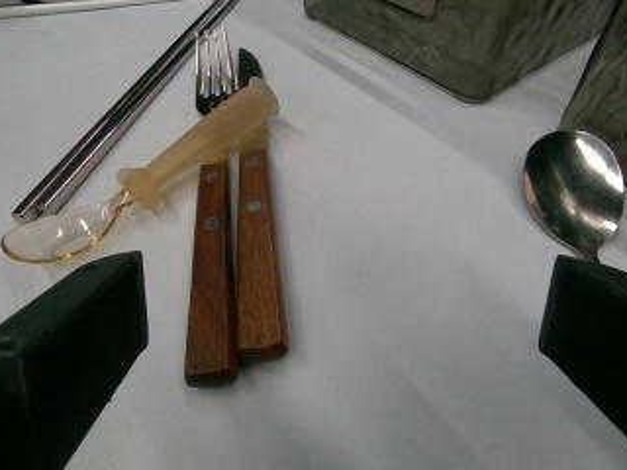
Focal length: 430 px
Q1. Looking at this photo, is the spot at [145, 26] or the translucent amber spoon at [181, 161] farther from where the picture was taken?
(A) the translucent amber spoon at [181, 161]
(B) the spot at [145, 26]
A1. (B) the spot at [145, 26]

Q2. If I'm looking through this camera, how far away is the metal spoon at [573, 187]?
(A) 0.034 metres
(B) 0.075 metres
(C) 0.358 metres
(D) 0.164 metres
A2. (D) 0.164 metres

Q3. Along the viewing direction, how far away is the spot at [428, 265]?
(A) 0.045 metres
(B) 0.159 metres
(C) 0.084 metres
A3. (B) 0.159 metres

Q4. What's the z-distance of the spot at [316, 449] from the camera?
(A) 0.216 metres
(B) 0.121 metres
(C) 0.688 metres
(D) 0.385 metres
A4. (B) 0.121 metres

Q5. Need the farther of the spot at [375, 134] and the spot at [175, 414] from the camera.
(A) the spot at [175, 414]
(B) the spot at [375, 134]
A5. (B) the spot at [375, 134]

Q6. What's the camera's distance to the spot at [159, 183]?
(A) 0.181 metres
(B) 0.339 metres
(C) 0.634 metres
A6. (A) 0.181 metres

